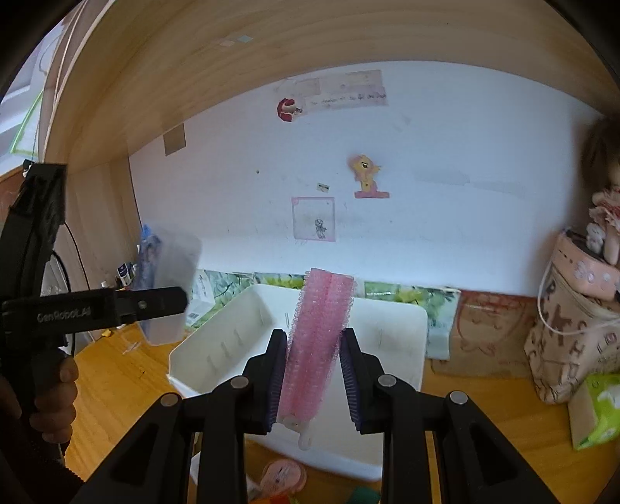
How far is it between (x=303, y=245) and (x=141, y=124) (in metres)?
0.38

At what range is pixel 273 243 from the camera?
1.344ft

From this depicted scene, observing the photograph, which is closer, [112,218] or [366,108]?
[366,108]

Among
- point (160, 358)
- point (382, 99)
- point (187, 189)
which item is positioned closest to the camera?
point (382, 99)

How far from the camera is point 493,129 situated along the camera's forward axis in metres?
0.20

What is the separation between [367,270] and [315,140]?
0.21 metres

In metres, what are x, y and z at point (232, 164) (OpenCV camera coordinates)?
(-0.142, -0.192, 0.371)

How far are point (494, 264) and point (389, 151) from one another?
0.22 metres

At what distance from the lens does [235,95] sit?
304mm

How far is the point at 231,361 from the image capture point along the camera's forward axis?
371 mm

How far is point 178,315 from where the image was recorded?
0.15 metres

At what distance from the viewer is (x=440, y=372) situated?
29.7cm

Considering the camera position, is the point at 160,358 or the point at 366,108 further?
the point at 160,358

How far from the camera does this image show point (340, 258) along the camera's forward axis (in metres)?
0.37

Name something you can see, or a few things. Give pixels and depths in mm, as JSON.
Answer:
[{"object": "pink hair roller", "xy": [318, 341], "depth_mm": 114}]

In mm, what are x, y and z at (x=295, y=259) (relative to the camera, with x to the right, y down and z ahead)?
(-30, -24, 407)

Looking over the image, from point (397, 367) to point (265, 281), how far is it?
282 mm

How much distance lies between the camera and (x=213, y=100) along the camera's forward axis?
11.93 inches
